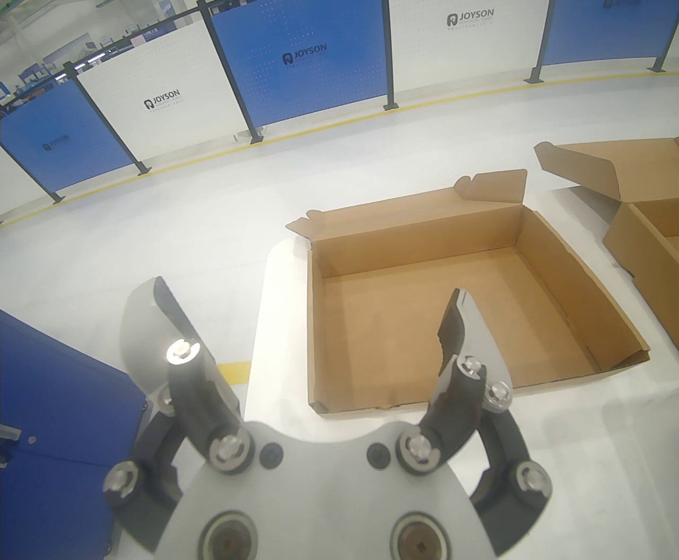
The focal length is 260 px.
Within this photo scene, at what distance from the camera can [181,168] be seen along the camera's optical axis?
116.75 inches

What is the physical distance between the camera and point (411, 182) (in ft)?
5.986

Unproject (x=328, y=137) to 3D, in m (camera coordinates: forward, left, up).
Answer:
(2.626, 0.017, 1.493)

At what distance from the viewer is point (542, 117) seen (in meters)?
2.035

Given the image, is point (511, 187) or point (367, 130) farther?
point (367, 130)

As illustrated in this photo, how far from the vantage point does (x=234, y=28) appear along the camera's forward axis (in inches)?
86.09

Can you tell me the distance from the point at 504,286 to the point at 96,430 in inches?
50.07

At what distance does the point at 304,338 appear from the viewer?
359 mm

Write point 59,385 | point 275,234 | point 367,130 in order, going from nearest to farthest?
point 59,385 < point 275,234 < point 367,130

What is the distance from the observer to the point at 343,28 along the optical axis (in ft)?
7.308

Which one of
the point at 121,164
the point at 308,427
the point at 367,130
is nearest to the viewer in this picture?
the point at 308,427

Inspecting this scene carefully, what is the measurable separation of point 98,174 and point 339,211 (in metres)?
4.279

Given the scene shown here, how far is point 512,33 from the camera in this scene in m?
2.195

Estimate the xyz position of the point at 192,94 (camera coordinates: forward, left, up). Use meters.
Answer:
(2.626, 1.487, 2.008)

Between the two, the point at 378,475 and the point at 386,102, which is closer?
the point at 378,475

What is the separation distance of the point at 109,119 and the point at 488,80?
431.6cm

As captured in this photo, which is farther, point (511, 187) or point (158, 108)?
point (158, 108)

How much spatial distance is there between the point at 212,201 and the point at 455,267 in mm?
2376

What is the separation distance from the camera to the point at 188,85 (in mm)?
2554

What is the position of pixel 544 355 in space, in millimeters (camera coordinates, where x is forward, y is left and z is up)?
(277, -244, -86)

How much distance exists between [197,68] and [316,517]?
3514 millimetres

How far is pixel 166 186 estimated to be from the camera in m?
2.725

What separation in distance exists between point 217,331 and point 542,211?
1405 millimetres
